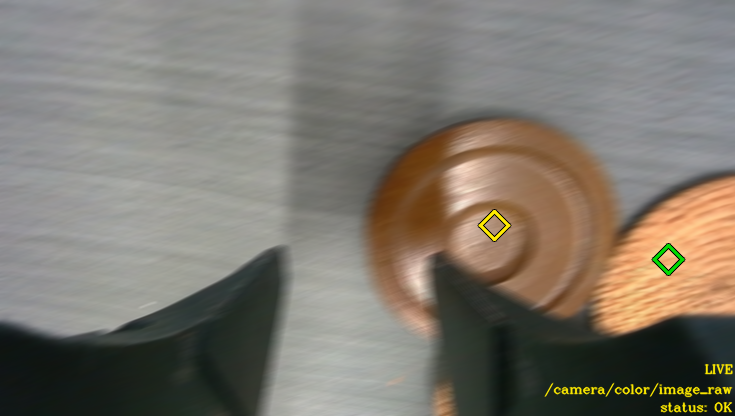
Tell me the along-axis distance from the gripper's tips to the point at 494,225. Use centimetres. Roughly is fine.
2 cm
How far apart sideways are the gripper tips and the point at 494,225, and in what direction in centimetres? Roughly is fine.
right by 6 cm
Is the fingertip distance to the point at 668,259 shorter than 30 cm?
yes
